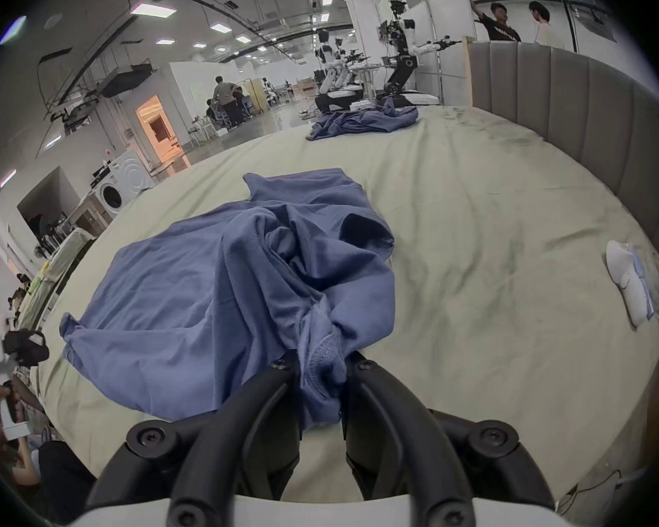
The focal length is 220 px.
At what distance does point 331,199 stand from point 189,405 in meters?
0.256

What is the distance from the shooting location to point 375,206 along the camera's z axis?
288 millimetres

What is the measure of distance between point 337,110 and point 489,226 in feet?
12.966

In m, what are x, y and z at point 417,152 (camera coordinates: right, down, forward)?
(0.187, -0.233, 0.396)

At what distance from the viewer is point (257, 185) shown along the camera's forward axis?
1.121 ft

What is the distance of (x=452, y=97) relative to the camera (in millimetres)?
2078

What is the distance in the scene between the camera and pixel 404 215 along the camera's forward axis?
264mm

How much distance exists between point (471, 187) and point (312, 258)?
0.294 meters

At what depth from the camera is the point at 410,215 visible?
0.858ft

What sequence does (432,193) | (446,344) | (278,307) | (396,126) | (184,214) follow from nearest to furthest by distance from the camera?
(278,307) → (446,344) → (432,193) → (184,214) → (396,126)

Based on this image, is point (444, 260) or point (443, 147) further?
point (443, 147)

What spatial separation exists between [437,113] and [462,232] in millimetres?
727

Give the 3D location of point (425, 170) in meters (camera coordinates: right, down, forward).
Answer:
(0.169, -0.161, 0.335)

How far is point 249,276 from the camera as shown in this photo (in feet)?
0.417

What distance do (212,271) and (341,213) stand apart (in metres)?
0.178

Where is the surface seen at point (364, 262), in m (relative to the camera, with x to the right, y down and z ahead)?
(0.026, -0.001, 0.157)

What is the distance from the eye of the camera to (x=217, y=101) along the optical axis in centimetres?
439.4

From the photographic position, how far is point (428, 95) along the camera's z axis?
1775 millimetres

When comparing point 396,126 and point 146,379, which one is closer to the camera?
point 146,379

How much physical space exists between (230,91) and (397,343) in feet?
22.538

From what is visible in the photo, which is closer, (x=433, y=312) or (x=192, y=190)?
(x=433, y=312)

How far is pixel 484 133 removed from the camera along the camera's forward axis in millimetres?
442

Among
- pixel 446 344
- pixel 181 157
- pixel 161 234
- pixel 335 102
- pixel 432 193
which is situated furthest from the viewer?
pixel 181 157
